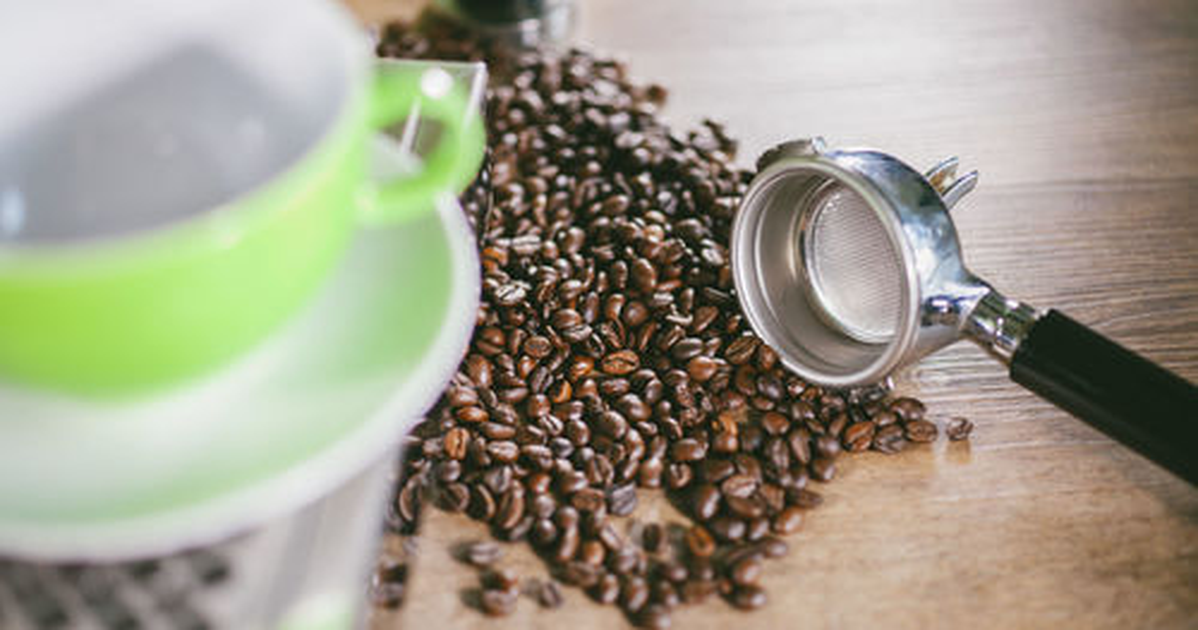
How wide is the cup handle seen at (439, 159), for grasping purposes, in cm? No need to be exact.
3 cm
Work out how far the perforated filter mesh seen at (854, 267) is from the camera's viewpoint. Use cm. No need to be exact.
58 cm
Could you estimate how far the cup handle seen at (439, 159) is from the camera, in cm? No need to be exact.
44 cm
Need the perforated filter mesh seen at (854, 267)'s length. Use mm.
51 mm
